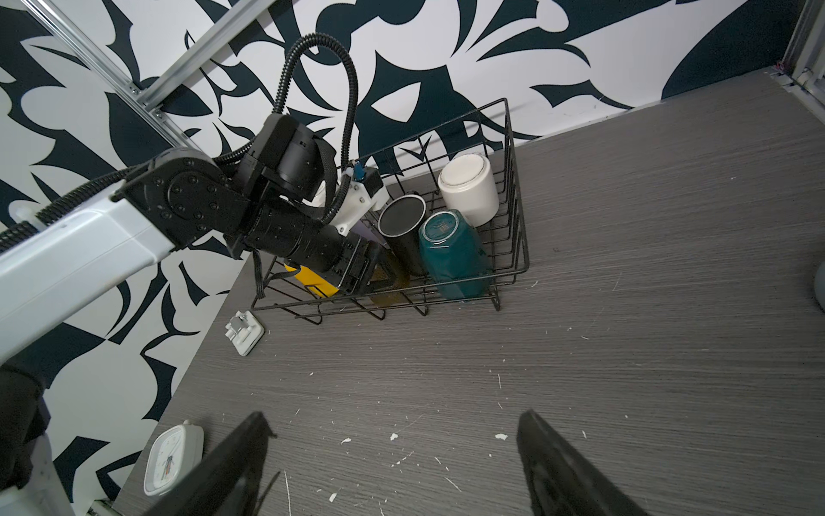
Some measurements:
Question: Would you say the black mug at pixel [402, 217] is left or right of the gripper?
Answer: Right

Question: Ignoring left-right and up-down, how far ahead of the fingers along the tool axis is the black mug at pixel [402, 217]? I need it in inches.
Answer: 13.8 inches

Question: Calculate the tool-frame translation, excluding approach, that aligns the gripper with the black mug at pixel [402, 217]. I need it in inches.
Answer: Right: 0.7 inches / down: 2.1 inches

